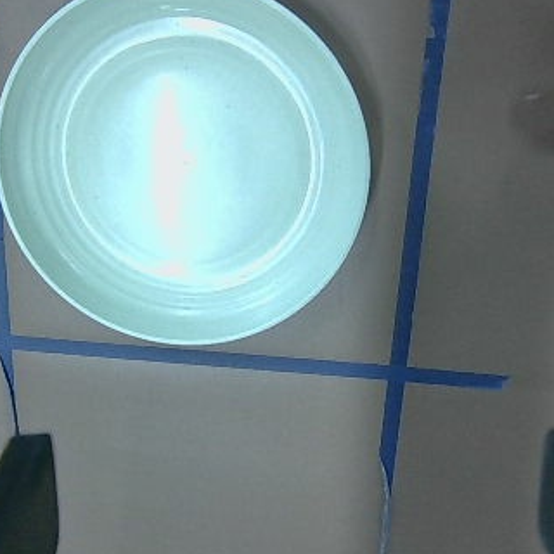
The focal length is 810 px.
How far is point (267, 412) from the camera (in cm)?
49.1
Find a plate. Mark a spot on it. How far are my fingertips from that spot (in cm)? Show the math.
Where the fingertips would meet: pixel (296, 450), depth ~ 15.9 cm
Plate: pixel (184, 165), depth ~ 43.8 cm
Forward = object depth - fingertip depth = 43.8 - 15.9 = 27.9 cm
Right of the fingertips ~ -4.1 cm
Down from the fingertips ~ -8.7 cm
Distance = sqrt(forward**2 + right**2 + down**2) = sqrt(27.9**2 + (-4.1)**2 + (-8.7)**2) = 29.5 cm
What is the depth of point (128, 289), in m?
0.457
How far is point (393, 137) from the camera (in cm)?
42.6
